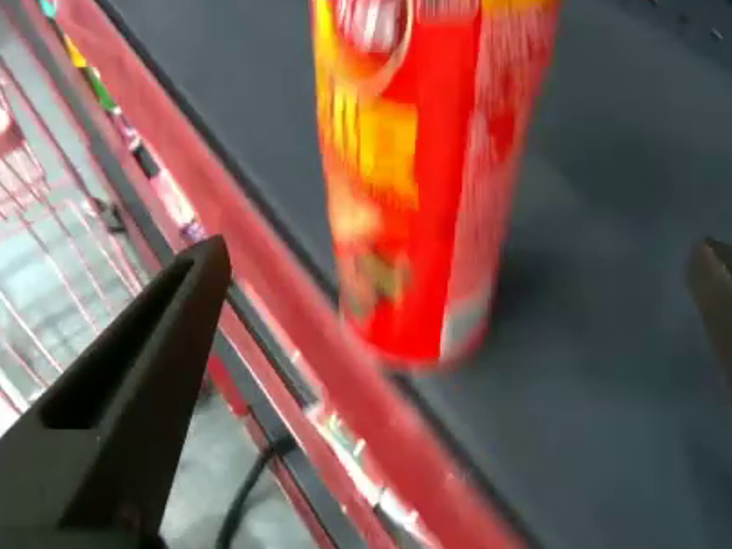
The surface at (441,64) and the surface at (716,499): which is further from the camera? Return JSON. -> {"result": "surface at (716,499)"}
Which is nearer to the camera, would you say: the surface at (231,28) or the surface at (471,299)? Return JSON. -> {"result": "surface at (471,299)"}
Pick the farther one: the surface at (687,151) or the surface at (593,450). Return JSON. -> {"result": "surface at (687,151)"}
How far into the scene is the surface at (234,140), counting from the camera, in inches? Return JSON. -> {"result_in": 13.2}
